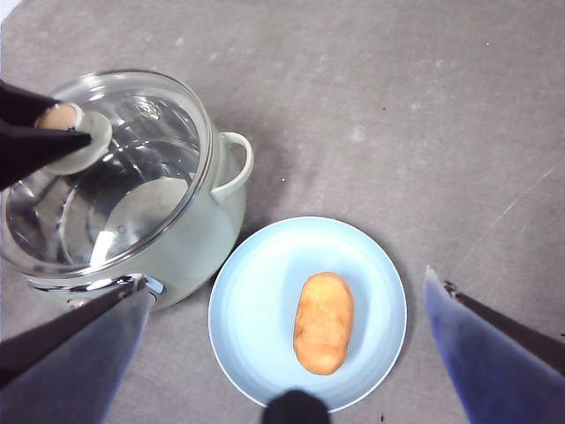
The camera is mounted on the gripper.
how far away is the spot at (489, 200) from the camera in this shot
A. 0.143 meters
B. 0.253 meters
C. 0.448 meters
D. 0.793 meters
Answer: C
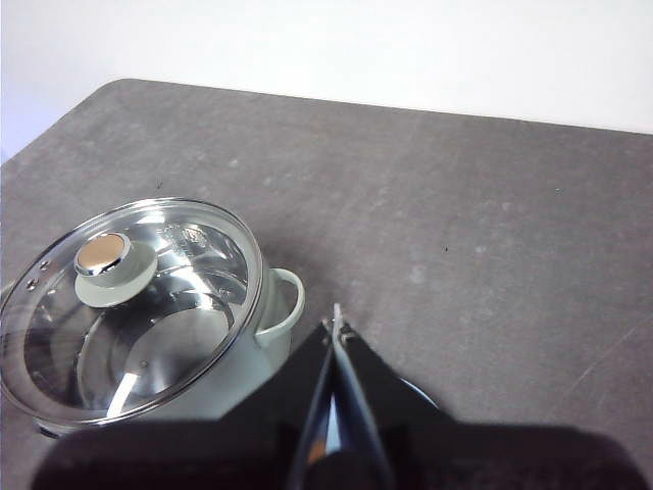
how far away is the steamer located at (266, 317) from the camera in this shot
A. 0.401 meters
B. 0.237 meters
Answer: A
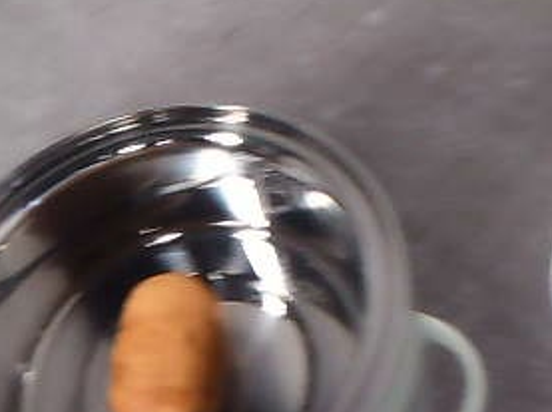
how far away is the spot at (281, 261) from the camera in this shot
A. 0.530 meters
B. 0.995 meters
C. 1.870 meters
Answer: A
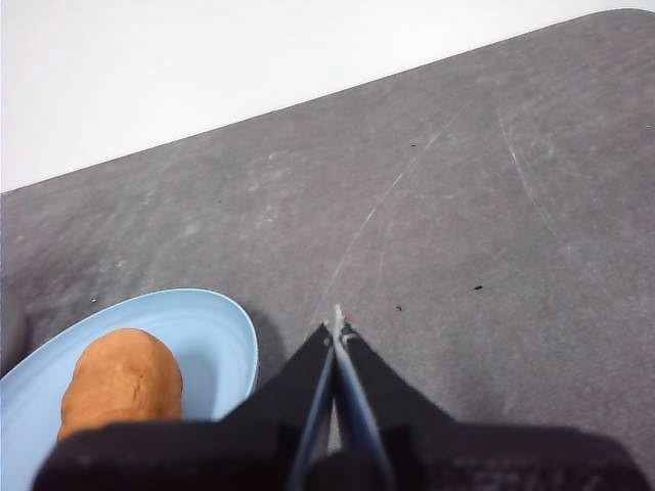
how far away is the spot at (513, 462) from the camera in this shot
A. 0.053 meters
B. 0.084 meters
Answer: A
